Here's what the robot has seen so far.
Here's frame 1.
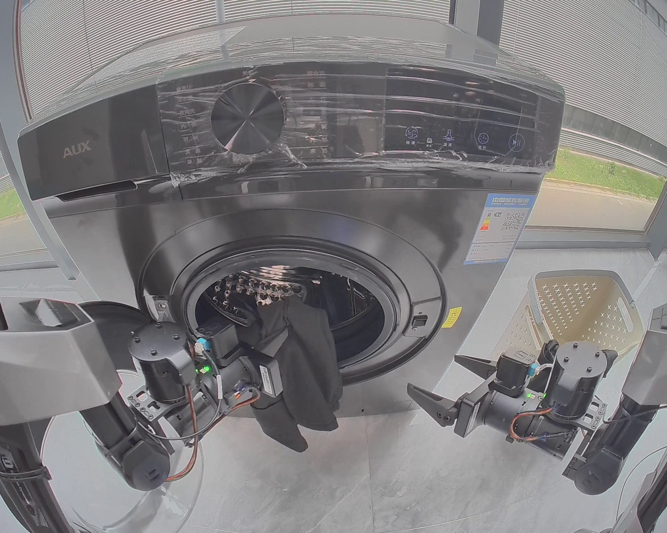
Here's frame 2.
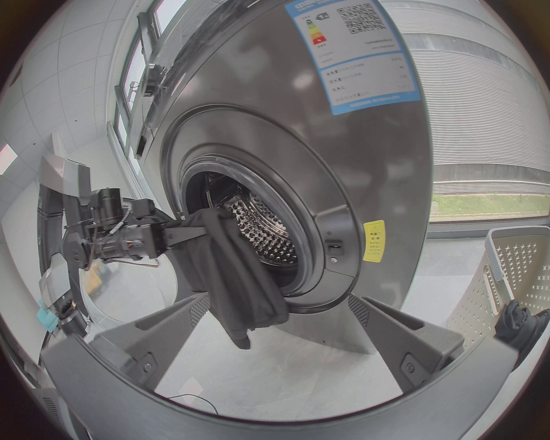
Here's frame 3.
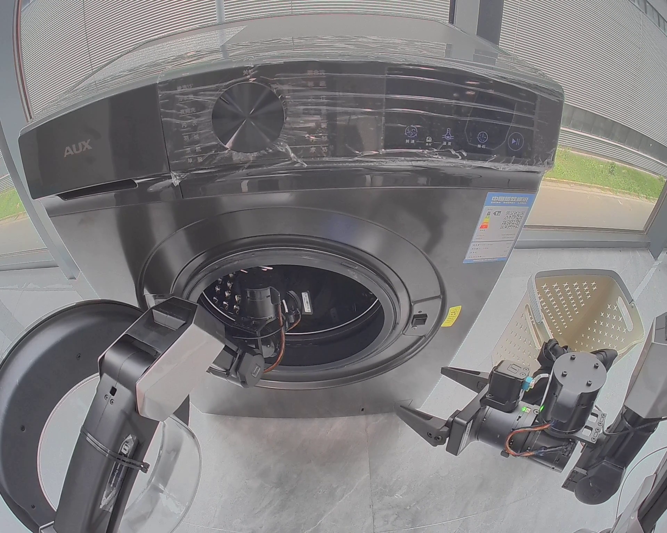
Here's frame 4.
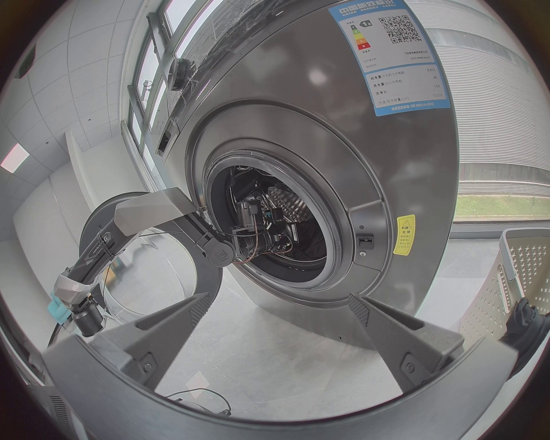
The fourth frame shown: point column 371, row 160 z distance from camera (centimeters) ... 11.6
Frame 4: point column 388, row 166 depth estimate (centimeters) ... 10.9
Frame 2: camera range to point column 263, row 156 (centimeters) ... 15.3
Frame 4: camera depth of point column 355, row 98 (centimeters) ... 9.2
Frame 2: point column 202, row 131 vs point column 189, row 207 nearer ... point column 202, row 131
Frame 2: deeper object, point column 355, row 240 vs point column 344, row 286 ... point column 344, row 286
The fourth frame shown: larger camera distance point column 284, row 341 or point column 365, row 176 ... point column 284, row 341
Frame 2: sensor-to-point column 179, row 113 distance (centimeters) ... 16.1
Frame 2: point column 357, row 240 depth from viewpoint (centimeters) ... 14.6
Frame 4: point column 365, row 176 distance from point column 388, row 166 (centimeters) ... 2.4
